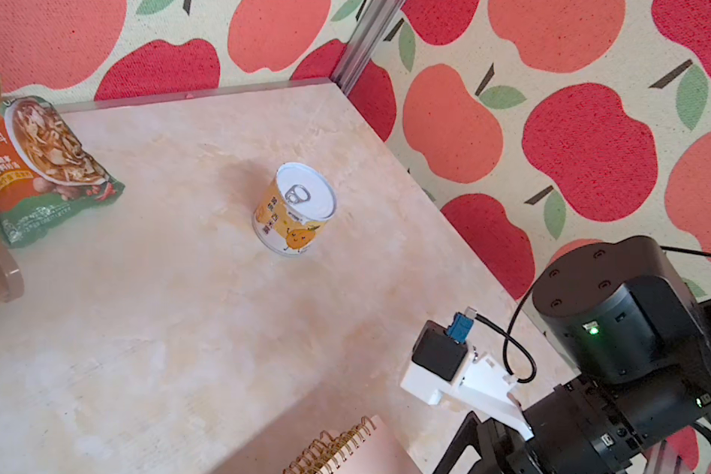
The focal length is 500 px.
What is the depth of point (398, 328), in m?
0.589
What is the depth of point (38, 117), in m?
0.451
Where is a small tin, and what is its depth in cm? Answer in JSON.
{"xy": [299, 200], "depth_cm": 52.3}
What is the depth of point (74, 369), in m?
0.383
